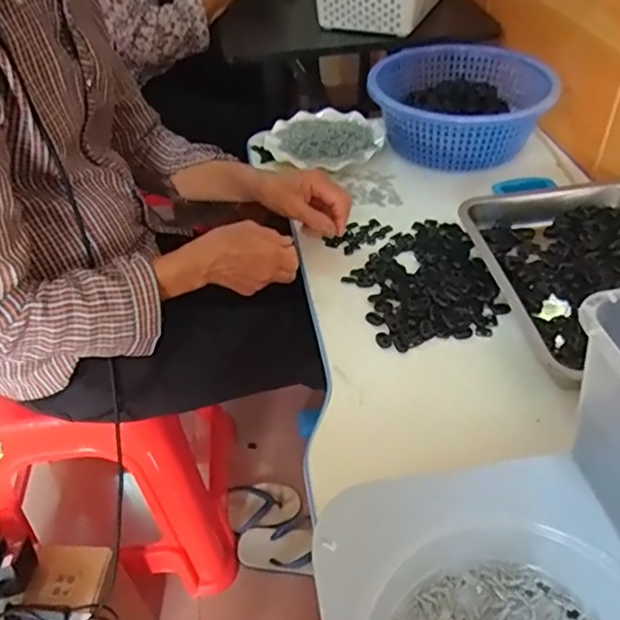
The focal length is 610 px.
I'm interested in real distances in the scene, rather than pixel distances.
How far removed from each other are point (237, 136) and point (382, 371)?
695 mm

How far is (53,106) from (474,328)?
495mm

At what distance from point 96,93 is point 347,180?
37.4 centimetres

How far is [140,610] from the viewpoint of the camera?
40.56 inches

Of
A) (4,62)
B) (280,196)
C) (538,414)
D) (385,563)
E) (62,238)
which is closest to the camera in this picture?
(385,563)

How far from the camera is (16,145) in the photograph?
22.50 inches

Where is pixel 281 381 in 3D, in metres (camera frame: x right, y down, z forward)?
(-0.040, 0.102, 0.867)

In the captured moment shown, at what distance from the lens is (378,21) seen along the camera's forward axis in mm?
1057

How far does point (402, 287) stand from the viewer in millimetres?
716

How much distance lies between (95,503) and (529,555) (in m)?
1.082

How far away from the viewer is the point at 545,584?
0.402 meters

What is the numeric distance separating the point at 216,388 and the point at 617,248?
0.533m

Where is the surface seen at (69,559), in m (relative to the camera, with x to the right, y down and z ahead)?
(-0.338, 0.351, 0.851)

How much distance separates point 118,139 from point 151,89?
494 millimetres

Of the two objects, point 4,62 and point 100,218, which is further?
point 100,218

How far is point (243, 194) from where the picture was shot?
80.1 centimetres

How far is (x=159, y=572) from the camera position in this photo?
1.051 m

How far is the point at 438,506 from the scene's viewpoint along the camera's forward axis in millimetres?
419

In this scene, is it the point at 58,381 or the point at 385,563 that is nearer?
the point at 385,563

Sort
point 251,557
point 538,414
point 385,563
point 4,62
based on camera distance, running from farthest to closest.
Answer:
point 251,557 → point 538,414 → point 4,62 → point 385,563

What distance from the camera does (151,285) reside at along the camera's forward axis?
64.4 centimetres

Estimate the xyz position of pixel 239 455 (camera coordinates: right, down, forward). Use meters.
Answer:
(-0.152, 0.314, 1.302)

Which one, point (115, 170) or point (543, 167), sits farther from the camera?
point (543, 167)
